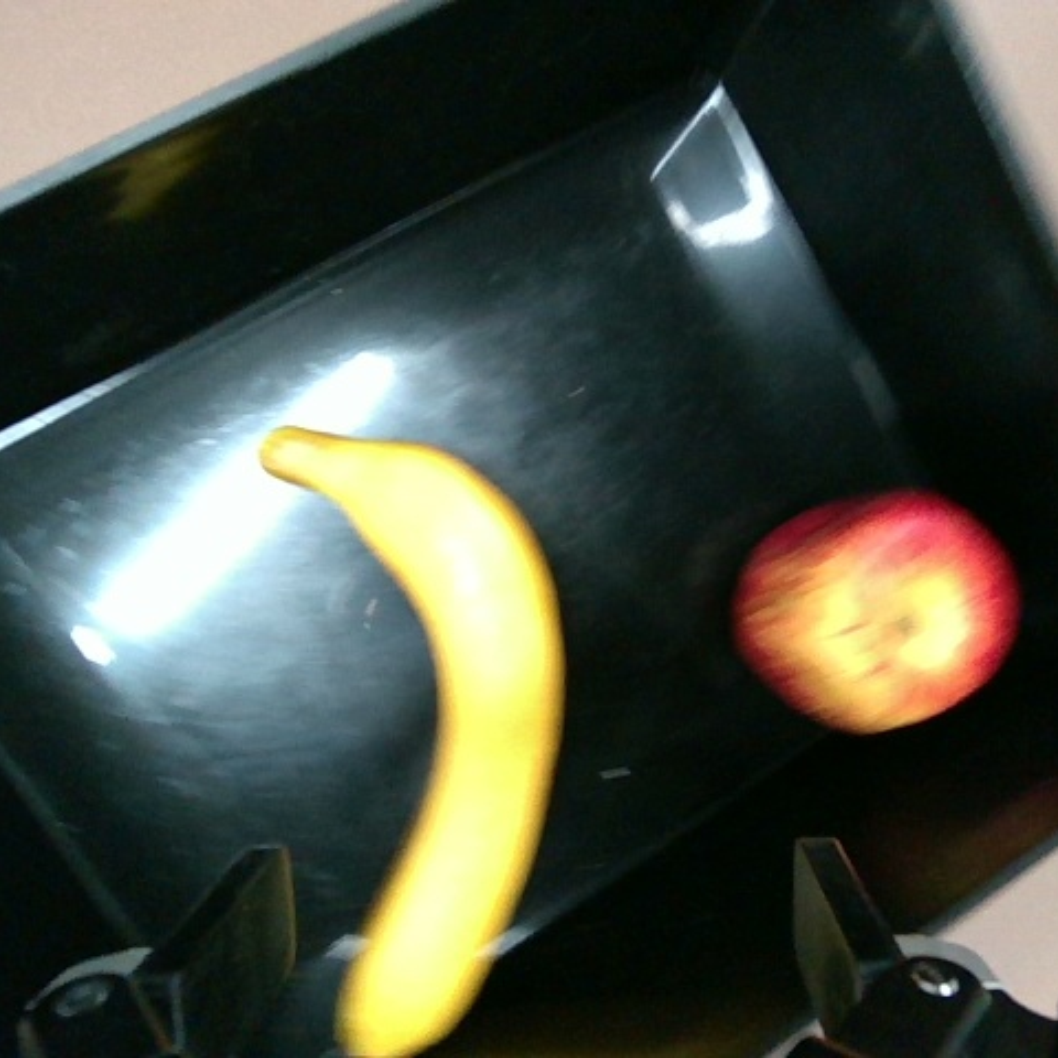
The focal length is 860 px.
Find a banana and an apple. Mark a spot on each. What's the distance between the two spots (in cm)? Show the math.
Banana: pixel (450, 538), depth ~ 24.4 cm
Apple: pixel (876, 605), depth ~ 23.2 cm
Offset across the image ~ 11.9 cm
Depth offset = 24.4 - 23.2 = 1.2 cm
Straight-line distance = sqrt(offset across the image**2 + depth offset**2) = sqrt(11.9**2 + 1.2**2) = 12.0 cm
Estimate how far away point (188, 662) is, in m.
0.260
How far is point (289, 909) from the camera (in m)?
0.150
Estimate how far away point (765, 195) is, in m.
0.286
